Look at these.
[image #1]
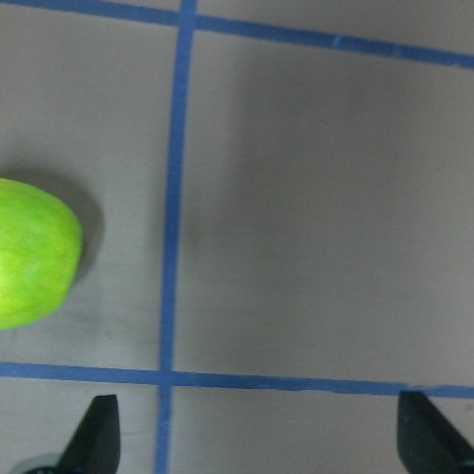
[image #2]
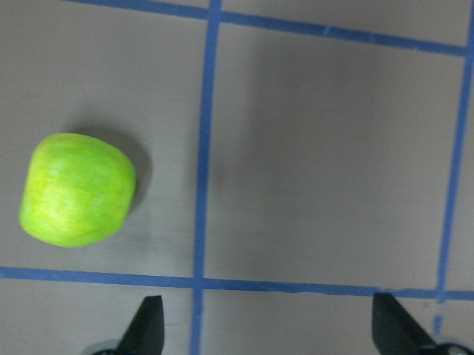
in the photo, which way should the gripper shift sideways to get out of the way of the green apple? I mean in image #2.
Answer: Right
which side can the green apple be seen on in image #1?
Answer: Left
